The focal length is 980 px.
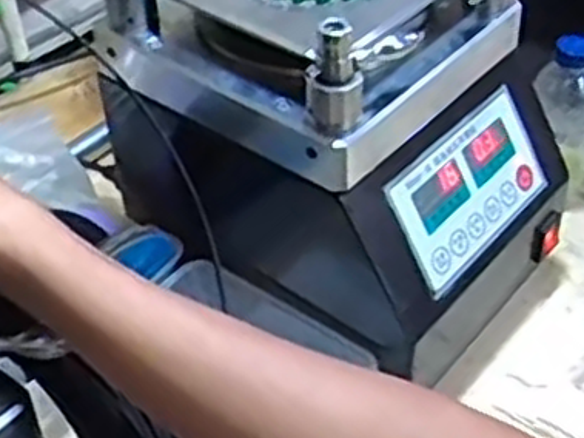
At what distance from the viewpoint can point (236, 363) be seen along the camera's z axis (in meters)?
0.382

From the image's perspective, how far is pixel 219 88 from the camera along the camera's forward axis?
636 millimetres

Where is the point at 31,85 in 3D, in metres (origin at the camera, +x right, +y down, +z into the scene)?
(-0.264, -0.138, 1.052)

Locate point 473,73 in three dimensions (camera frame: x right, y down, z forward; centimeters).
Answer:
(14.1, -11.3, 75.3)

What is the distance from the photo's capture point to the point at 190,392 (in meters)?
0.379

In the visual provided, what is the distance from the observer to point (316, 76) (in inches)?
22.83

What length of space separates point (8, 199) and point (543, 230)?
472 mm

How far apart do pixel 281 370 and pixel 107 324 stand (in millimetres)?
68

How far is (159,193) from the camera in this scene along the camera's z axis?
78.8 centimetres

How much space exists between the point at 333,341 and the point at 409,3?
9.44 inches

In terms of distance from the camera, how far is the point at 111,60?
69.4cm

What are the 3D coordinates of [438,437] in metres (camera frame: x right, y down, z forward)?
(0.055, 0.081, 0.367)

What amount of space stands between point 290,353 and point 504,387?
0.397 m

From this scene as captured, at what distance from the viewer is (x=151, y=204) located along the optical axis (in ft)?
2.596

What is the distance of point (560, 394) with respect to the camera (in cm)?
74.0

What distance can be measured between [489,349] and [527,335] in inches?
1.32

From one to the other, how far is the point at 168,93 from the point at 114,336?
318mm

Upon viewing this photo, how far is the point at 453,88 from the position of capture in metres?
0.767
